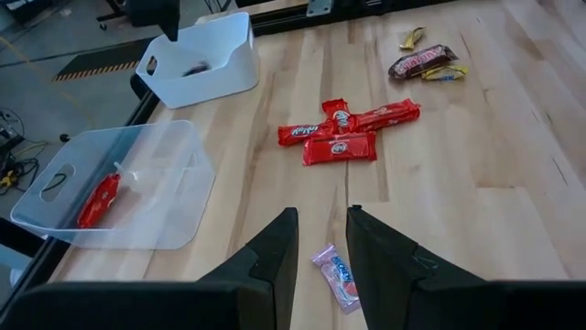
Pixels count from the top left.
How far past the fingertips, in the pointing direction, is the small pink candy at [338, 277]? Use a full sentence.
Projected onto the approach axis, the distance from the fingertips to the small pink candy at [338, 277] comes to 5.0 in.
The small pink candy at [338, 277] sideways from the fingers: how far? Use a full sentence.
Taken left-right from the claw, the small pink candy at [338, 277] is located 1.1 in right.
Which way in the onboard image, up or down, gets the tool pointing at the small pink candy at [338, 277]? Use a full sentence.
To be aimed dead at the small pink candy at [338, 277], I should move in my camera view down.
